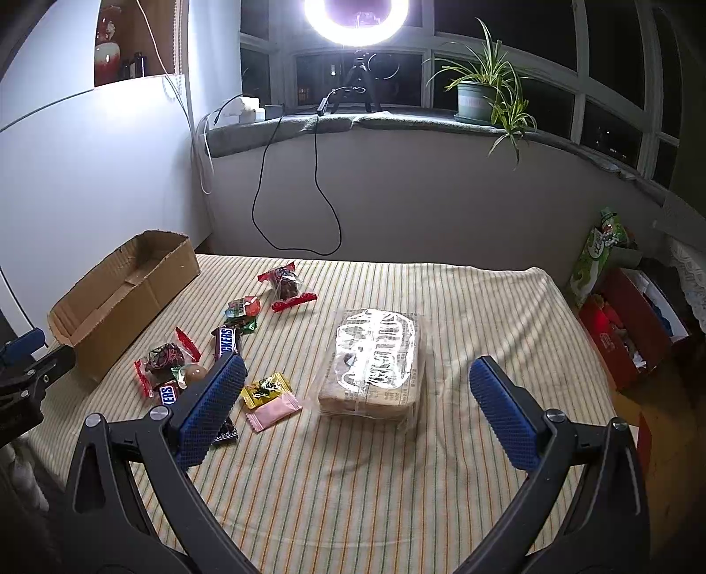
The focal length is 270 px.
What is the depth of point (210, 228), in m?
0.763
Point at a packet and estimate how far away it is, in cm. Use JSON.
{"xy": [283, 280], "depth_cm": 31.7}
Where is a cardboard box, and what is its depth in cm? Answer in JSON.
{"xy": [167, 266], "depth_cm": 31.3}
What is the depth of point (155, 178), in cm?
49.9
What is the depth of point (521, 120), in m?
0.369
